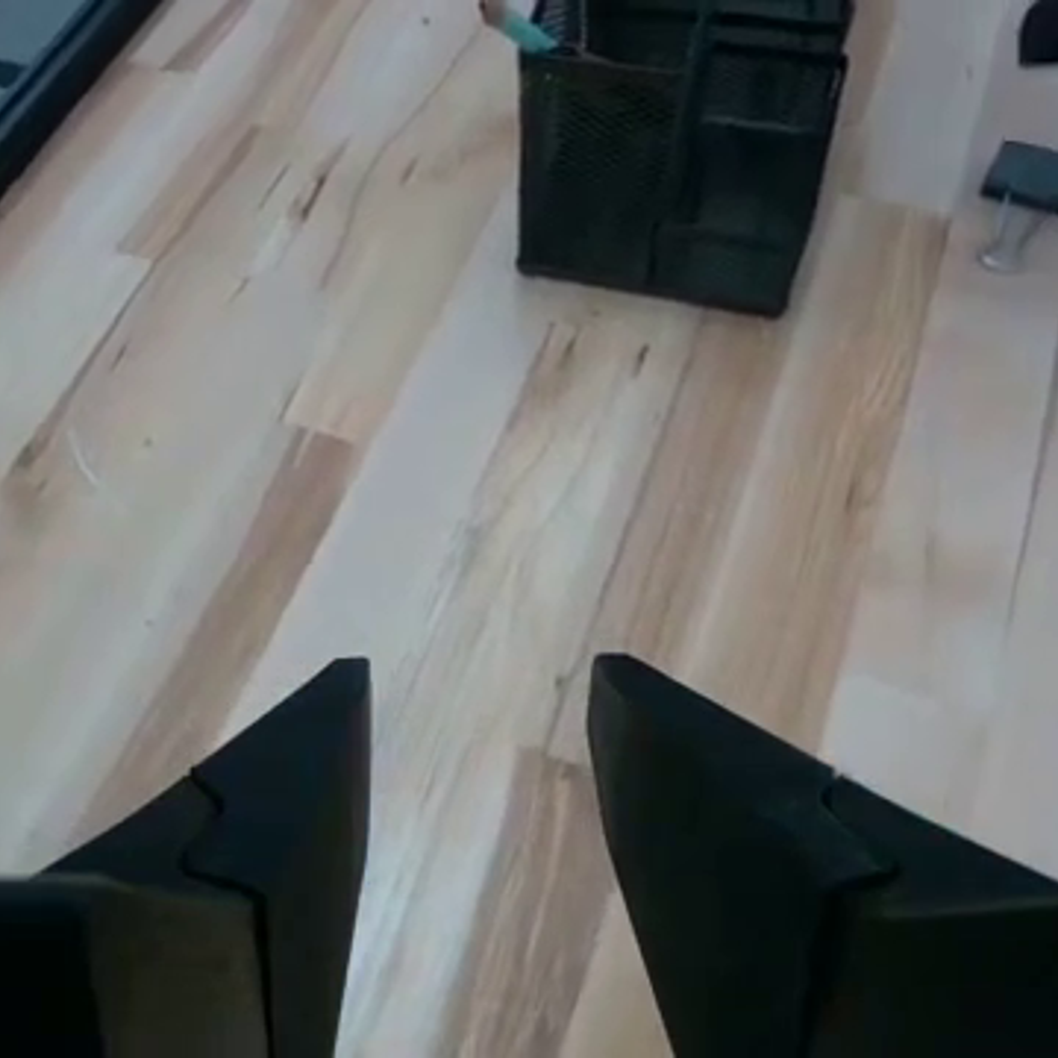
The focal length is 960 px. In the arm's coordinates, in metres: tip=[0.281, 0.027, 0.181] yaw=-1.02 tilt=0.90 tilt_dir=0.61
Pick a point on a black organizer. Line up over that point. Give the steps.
Black organizer: pixel (677, 116)
Going straight down, the gripper lands at: (489, 951)
Gap right in the image ≈ 0.071 m
Gap up in the image ≈ 0.236 m
Image right, in the arm's axes = (cos(yaw), sin(yaw)) = (cos(-1.02), sin(-1.02)) = (0.523, -0.852)
Image up, in the arm's axes = (-sin(yaw), cos(yaw)) = (0.852, 0.523)
Move = gap right × image right + gap up × image up = 0.071 × (0.523, -0.852) + 0.236 × (0.852, 0.523) = (0.238, 0.063) m
Goal = tip + move = (0.281, 0.027) + (0.238, 0.063) = (0.519, 0.090) m
Distance to move = √(0.238² + 0.063²) = 0.246 m
Lined up already (within 0.02 m)? 0.246 ≥ 0.02, so no
